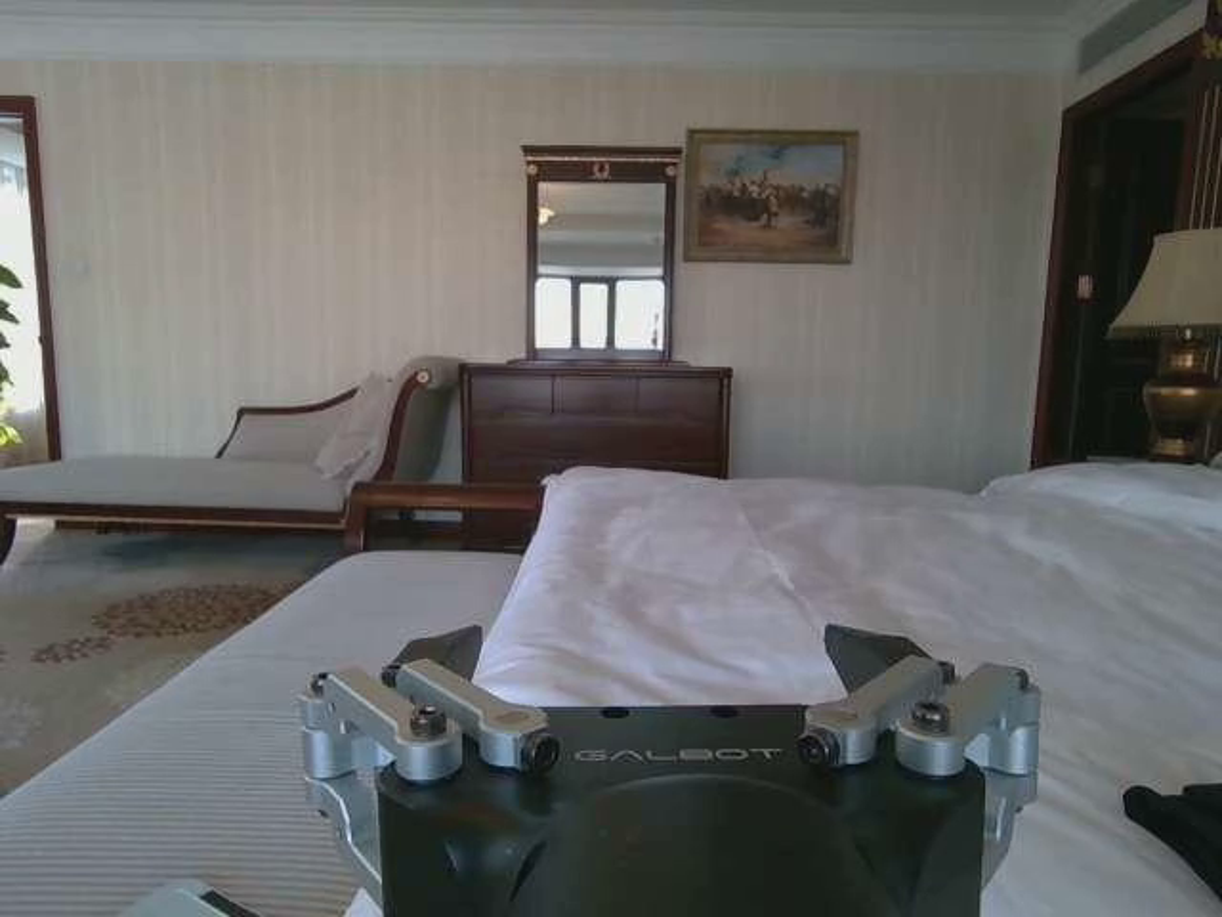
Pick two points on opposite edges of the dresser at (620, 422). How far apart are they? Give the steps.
True size: about 113.7 cm
Edges: (463, 422), (728, 422)
Size in the image = 728 - 463 = 265 px
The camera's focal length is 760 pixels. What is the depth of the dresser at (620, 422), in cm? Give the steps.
Distance = focal length * true size / size in the image = 760 * 113.7 / 265 = 326.1 cm
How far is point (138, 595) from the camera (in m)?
2.751
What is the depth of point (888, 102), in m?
3.510
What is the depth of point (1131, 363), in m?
3.433
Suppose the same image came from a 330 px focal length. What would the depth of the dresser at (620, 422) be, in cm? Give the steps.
Distance = focal length * true size / size in the image = 330 * 113.7 / 265 = 141.6 cm
